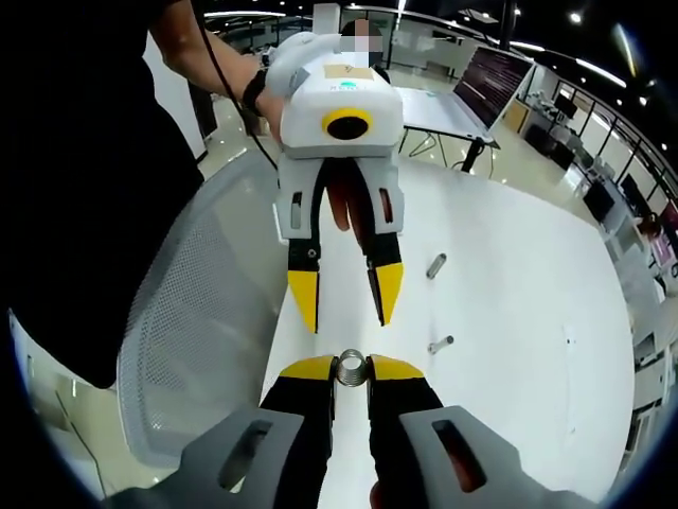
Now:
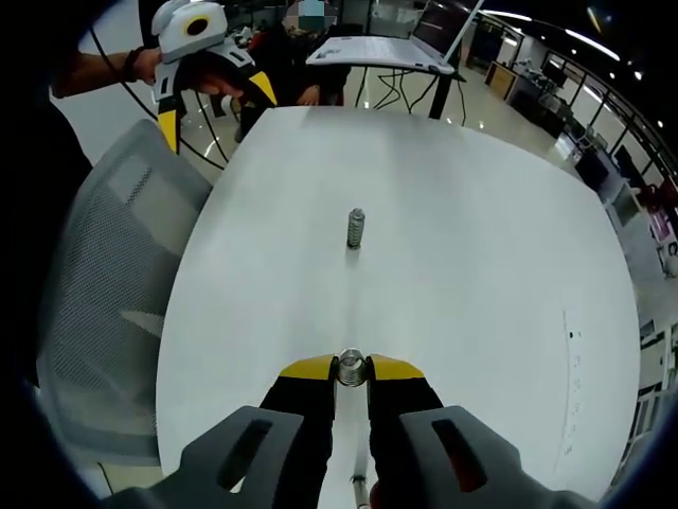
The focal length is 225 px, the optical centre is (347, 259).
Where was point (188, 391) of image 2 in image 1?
hidden
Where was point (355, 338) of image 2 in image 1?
[435, 336]
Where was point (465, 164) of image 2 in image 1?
[495, 215]
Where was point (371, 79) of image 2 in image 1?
hidden
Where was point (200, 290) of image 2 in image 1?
hidden
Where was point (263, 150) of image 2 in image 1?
hidden
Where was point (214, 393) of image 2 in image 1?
hidden
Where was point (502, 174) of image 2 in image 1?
[520, 222]
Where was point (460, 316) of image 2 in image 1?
[494, 323]
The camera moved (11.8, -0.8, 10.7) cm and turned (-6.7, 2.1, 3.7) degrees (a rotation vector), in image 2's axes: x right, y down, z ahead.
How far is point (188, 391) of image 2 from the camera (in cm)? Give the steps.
In image 1: hidden, so can't triangulate
Depth by eye ≈ 16.7 cm
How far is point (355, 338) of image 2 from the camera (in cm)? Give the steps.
In image 1: (435, 336)
Lens distortion: too large to triangulate
Depth by eye ≈ 21.1 cm
